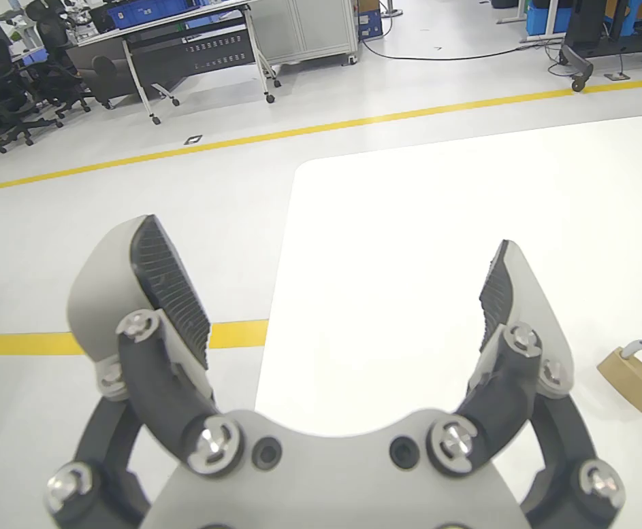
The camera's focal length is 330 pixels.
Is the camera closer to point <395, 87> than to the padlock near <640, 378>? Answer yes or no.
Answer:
no
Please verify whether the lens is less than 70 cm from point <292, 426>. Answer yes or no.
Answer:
yes
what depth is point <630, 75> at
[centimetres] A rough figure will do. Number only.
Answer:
175
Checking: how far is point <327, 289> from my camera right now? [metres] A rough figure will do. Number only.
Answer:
0.36
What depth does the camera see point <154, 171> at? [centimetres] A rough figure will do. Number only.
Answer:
220
